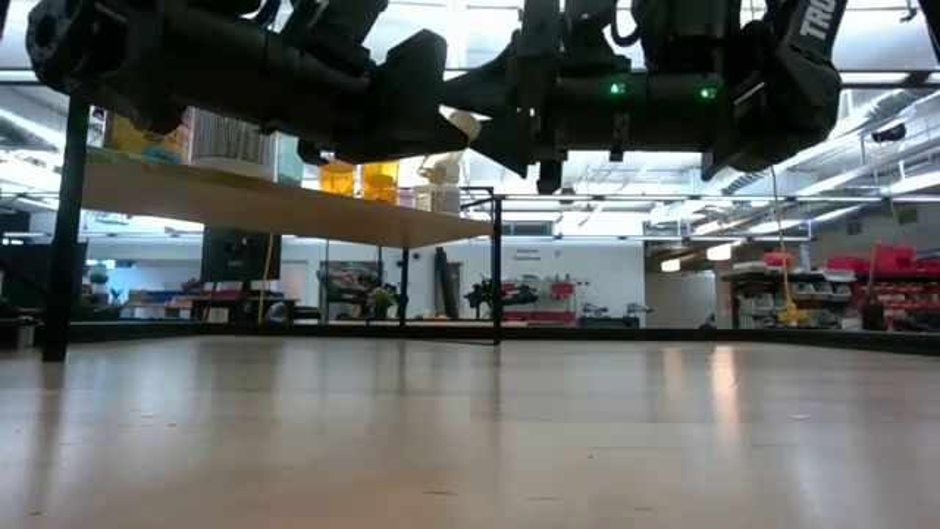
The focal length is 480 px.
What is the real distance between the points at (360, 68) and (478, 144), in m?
0.126
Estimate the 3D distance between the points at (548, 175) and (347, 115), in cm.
18.3
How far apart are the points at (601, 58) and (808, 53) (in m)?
0.144
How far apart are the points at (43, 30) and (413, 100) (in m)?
0.207
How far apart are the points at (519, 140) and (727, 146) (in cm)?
15.6
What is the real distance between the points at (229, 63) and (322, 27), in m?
0.065
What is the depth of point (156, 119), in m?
0.311
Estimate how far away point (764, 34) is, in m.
0.320
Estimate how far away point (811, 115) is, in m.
0.315
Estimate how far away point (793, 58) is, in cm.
31.3
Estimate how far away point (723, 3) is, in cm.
33.3
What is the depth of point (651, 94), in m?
0.326
